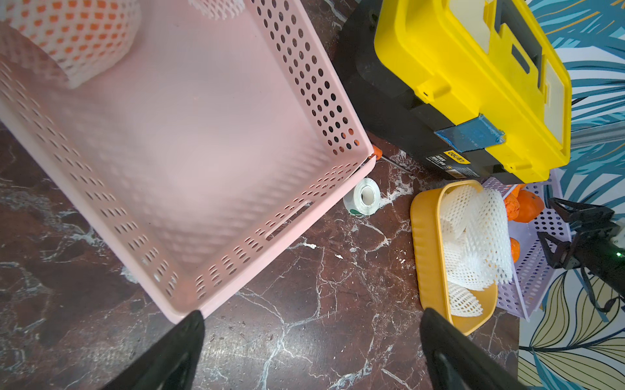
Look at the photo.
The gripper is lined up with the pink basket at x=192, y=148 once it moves 13.6 centimeters to the left and 2.0 centimeters up.
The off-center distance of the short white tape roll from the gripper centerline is 7.5 centimeters to the right.
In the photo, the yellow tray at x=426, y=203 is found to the right of the gripper.
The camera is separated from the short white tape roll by 32.9 centimeters.
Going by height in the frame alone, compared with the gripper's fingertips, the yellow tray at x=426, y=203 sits higher.
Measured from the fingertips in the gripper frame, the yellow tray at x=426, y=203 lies 19.7 centimeters to the right, 9.5 centimeters down and 26.6 centimeters forward.
